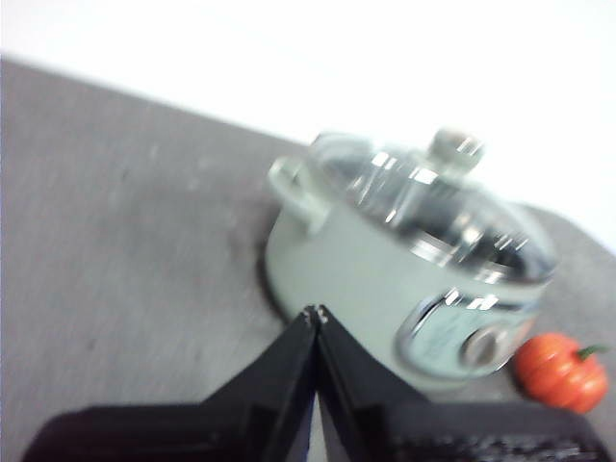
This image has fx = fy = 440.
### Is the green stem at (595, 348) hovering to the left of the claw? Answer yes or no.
No.

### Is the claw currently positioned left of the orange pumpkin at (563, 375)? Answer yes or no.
Yes.

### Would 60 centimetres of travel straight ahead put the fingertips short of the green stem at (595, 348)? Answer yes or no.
No.

